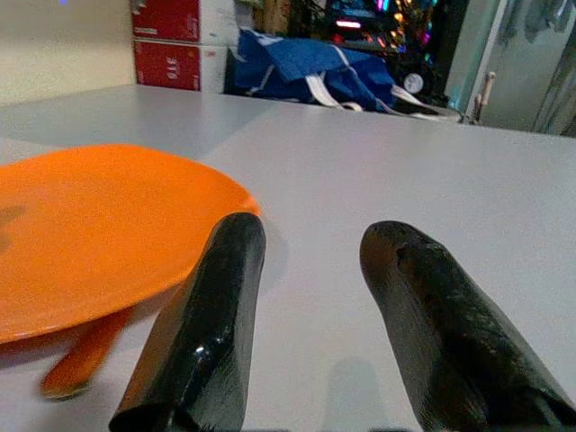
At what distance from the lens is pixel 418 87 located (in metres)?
0.993

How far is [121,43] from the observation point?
2.505 feet

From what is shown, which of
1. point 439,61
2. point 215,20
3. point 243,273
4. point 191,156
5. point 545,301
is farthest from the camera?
point 439,61

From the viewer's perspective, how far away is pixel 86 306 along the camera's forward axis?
154 millimetres

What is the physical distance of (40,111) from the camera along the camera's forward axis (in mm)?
512

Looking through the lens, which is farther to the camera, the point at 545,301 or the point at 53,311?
the point at 545,301

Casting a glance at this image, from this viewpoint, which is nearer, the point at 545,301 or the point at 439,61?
the point at 545,301

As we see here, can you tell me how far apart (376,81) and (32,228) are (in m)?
0.825

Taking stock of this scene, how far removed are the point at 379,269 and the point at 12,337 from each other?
5.18 inches

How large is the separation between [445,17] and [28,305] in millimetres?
1293

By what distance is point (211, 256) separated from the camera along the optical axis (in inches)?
2.98

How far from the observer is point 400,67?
3.251ft

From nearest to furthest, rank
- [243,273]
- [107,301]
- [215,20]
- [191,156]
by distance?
[243,273], [107,301], [191,156], [215,20]

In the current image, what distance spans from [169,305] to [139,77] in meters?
0.876

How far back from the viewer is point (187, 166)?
295 millimetres

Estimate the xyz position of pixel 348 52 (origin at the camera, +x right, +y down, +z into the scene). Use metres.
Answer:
(0.140, -0.369, 0.846)

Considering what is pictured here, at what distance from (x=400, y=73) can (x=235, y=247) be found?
3.424 ft

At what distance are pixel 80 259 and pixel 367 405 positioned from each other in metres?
0.167

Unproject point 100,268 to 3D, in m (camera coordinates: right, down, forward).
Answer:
(-0.102, 0.031, 0.197)

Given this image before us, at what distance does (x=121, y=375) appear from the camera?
5.55 inches

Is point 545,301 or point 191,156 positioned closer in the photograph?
point 545,301

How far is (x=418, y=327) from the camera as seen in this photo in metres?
0.068

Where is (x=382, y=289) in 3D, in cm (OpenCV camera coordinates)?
(2.3, 2.0, 9.1)
